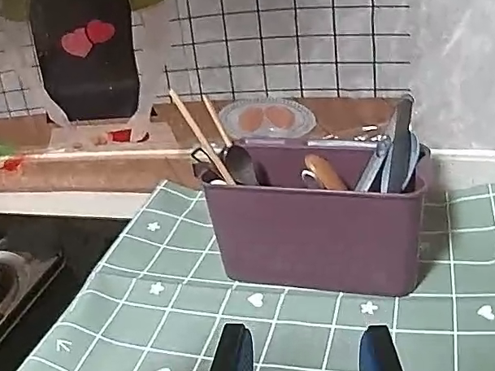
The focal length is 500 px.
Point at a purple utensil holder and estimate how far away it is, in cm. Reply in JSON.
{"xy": [287, 232], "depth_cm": 41.3}
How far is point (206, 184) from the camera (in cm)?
41.1
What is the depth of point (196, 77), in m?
0.555
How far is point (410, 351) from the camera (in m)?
0.366
